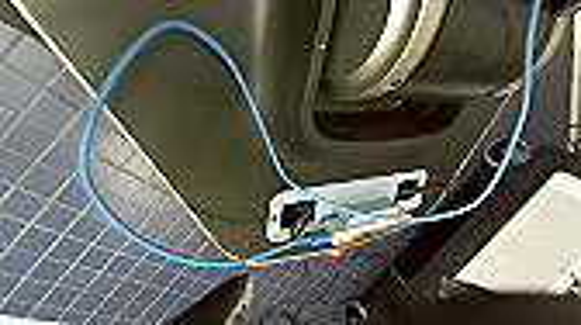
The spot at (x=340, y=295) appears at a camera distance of 108.6 centimeters.
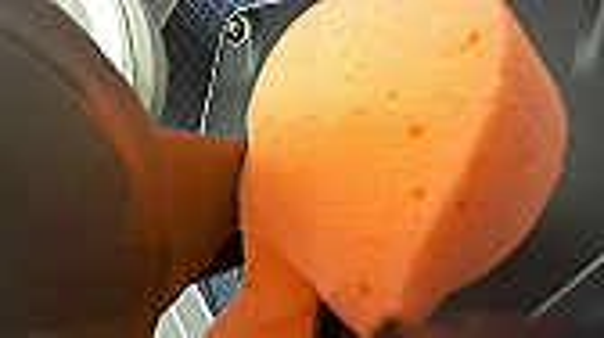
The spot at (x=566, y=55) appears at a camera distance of 36.7 centimeters.
